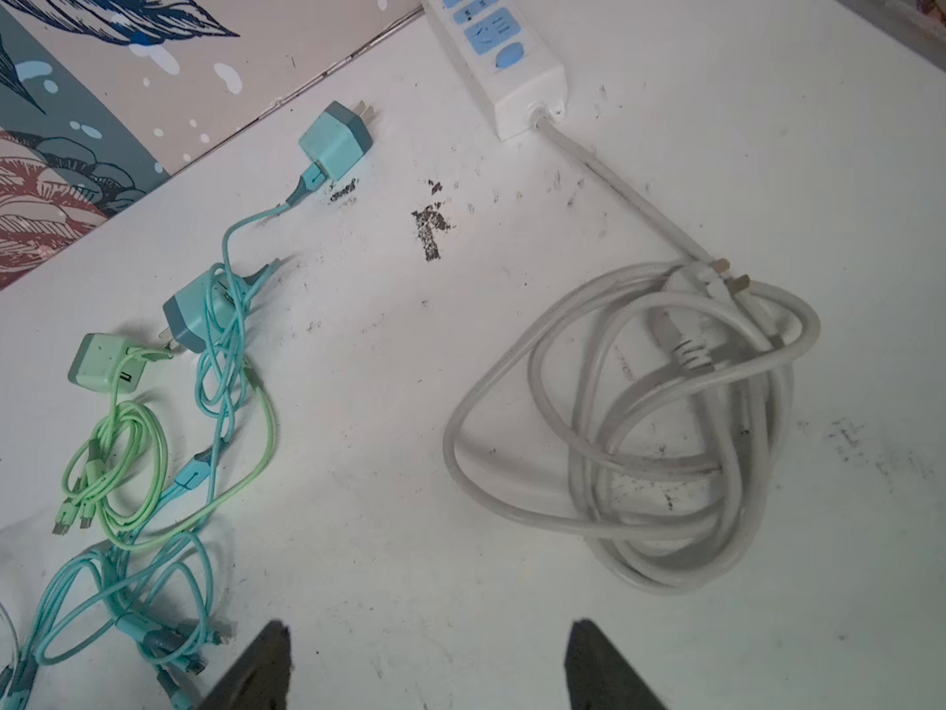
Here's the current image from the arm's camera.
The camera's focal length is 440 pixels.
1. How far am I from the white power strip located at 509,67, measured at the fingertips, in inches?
13.2 in
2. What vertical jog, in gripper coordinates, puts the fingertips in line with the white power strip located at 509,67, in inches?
5.3 in up
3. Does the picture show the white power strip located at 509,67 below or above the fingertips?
above
